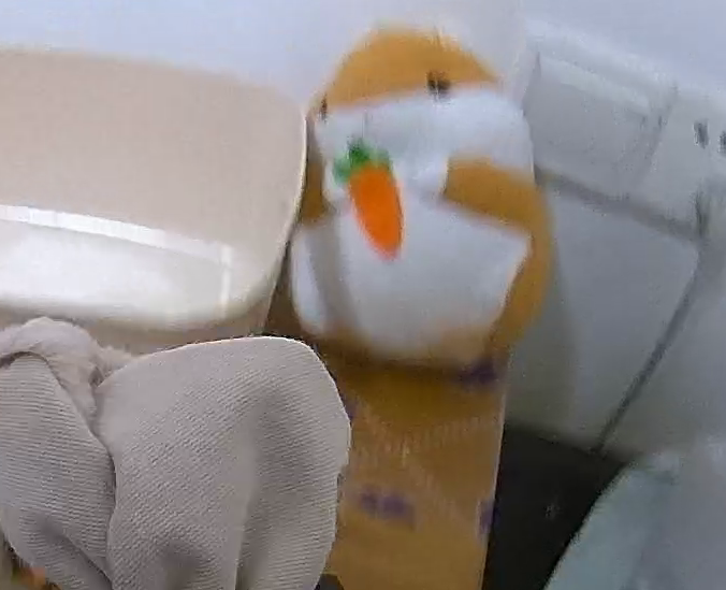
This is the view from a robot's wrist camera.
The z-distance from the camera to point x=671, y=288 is 53.6 cm.
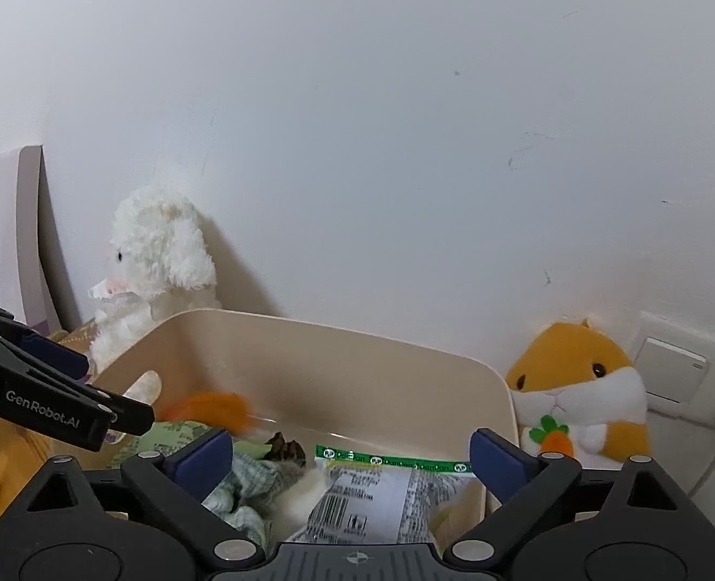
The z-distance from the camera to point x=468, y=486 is 23.7 cm.
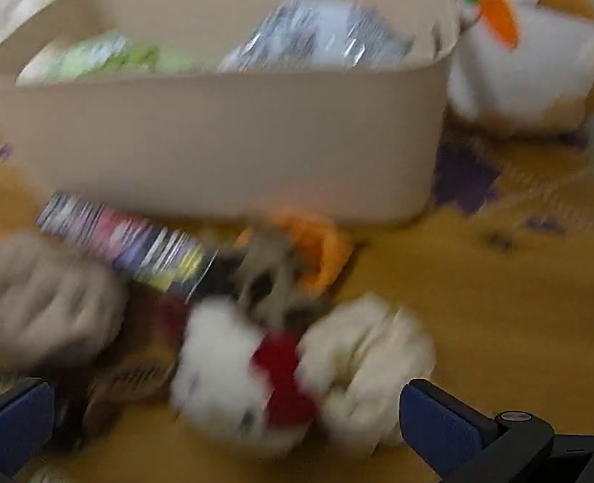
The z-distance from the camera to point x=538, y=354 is 29.3 cm.
